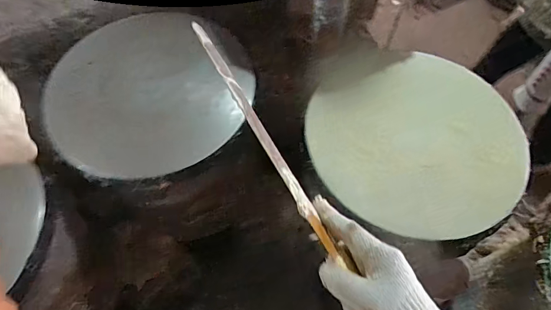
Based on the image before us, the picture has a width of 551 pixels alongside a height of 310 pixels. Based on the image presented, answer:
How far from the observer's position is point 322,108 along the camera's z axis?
697mm

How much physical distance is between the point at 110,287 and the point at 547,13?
3.694 ft

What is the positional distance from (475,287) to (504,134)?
1.139 ft

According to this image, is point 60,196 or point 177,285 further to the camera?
point 177,285

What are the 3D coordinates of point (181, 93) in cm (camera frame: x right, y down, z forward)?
(-16.8, -11.0, 68.2)

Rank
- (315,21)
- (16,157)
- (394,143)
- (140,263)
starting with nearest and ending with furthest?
(16,157) → (394,143) → (315,21) → (140,263)

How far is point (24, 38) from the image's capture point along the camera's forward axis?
82.9 centimetres

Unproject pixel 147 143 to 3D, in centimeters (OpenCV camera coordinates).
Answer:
(-22.7, -2.0, 67.6)

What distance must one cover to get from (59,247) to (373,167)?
57.1 cm

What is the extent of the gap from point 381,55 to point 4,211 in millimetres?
903

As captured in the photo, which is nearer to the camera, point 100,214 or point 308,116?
point 308,116

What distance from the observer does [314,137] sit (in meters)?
0.671

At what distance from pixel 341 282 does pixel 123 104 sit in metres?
0.525

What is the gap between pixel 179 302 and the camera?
1.196 metres

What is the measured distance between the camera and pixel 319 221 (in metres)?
0.399

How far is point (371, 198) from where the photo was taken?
0.634 metres

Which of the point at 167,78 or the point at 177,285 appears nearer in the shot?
the point at 167,78

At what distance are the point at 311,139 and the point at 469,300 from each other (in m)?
0.518

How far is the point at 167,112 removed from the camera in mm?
682

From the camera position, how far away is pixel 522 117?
3.643ft

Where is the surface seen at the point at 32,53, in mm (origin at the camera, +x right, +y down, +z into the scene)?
(-545, -228, 853)

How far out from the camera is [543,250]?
0.593m

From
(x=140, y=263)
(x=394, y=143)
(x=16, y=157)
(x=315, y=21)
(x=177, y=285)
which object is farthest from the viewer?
(x=177, y=285)
